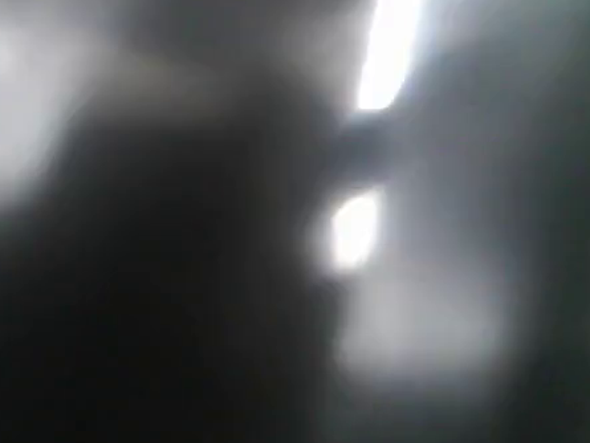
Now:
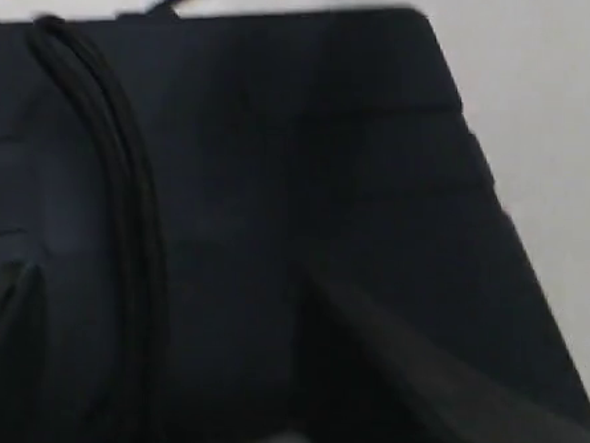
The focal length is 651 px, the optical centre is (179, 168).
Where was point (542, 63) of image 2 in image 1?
out of view
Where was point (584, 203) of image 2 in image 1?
out of view
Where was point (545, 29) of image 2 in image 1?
out of view
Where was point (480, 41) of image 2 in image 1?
out of view
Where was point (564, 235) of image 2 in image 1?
out of view
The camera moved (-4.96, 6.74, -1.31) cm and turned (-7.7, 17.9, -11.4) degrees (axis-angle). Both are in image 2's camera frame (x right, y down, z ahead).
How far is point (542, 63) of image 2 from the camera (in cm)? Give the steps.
Same point in image 1: out of view, so can't triangulate
Depth ≈ 37.1 cm
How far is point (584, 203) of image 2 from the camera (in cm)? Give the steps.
Same point in image 1: out of view, so can't triangulate
Depth ≈ 32.8 cm
